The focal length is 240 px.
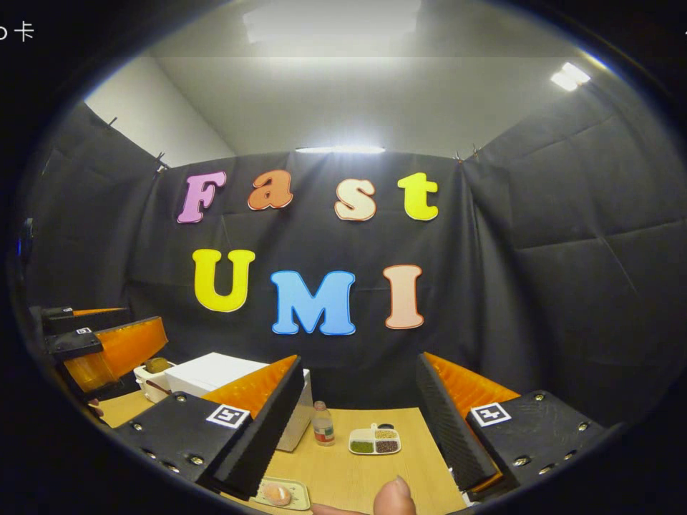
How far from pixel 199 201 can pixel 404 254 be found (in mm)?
1038

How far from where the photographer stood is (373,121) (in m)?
2.057

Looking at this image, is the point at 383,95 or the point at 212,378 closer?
the point at 212,378

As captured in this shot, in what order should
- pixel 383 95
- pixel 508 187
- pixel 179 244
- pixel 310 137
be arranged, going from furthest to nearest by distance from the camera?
1. pixel 310 137
2. pixel 383 95
3. pixel 179 244
4. pixel 508 187

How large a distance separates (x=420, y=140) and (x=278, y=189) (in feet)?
6.904

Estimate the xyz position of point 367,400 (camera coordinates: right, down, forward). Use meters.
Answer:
(0.085, 0.645, 0.744)

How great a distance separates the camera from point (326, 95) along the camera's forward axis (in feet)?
5.576

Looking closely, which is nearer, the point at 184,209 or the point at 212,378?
the point at 212,378

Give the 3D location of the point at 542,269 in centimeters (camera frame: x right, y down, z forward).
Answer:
(61.3, 3.7, 51.1)

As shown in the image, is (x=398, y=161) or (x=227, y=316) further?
(x=398, y=161)

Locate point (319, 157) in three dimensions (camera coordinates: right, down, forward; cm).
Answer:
(-13.0, -58.1, 107.1)

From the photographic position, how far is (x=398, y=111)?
1.849 m

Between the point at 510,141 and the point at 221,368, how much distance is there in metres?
1.504

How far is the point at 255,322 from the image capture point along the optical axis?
846 mm

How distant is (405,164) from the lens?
41.81 inches

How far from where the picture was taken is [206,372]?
0.523m

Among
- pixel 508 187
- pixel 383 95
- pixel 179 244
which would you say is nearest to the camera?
pixel 508 187

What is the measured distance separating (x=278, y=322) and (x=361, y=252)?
45.9cm

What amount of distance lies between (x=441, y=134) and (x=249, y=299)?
262.2 cm

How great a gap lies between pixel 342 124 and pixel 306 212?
6.058 ft

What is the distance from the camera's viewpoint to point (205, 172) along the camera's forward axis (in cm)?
102.5

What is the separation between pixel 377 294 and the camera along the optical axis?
86.8 centimetres

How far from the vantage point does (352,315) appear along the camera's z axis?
84.9 cm
